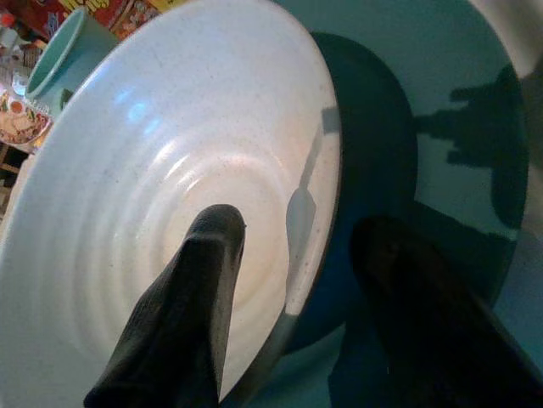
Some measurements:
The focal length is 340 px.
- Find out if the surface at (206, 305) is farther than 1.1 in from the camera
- Yes
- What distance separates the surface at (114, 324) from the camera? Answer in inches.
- 6.4 in
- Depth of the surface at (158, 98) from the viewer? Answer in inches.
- 6.6 in
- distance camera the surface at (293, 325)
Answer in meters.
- 0.074 m
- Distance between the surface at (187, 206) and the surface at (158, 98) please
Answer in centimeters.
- 5.5 cm
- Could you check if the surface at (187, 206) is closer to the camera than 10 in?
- Yes
